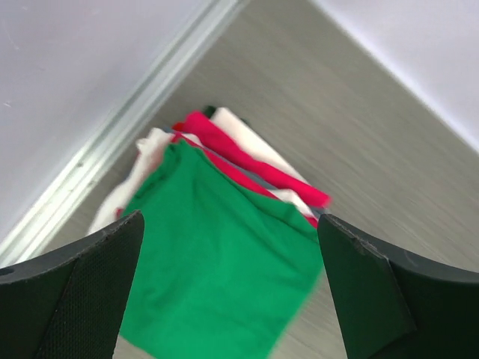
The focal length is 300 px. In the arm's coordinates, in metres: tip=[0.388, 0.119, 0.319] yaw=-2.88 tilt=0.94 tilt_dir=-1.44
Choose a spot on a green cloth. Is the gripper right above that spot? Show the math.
Green cloth: at (230, 263)
Going straight down, the gripper lands at: (207, 205)
Error right in the picture ≈ 0.025 m
Error up in the picture ≈ -0.062 m
Picture right, in the arm's axes = (cos(yaw), sin(yaw)) = (cos(-2.88), sin(-2.88)) = (-0.966, -0.259)
Picture up, in the arm's axes = (-sin(yaw), cos(yaw)) = (0.259, -0.966)
Move = error right · picture right + error up · picture up = 0.025 · (-0.966, -0.259) + (-0.062) · (0.259, -0.966) = (-0.040, 0.053) m
Goal = tip + move = (0.388, 0.119) + (-0.040, 0.053) = (0.348, 0.172) m
Length of the move = √((-0.040)² + 0.053²) = 0.066 m
Lined up (within 0.02 m)? 0.066 ≥ 0.02, so no
